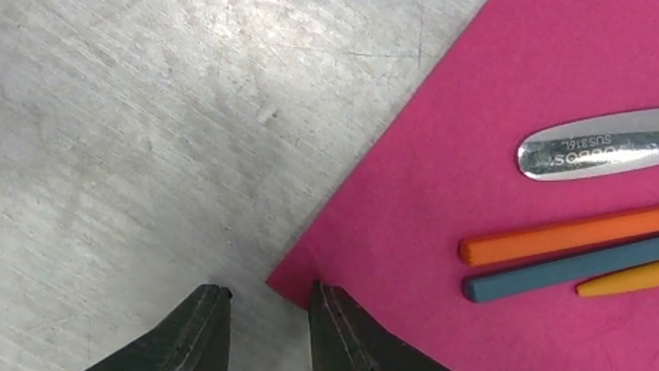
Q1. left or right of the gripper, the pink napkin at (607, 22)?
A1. right

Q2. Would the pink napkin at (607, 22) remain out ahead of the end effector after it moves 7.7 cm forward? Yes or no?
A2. no

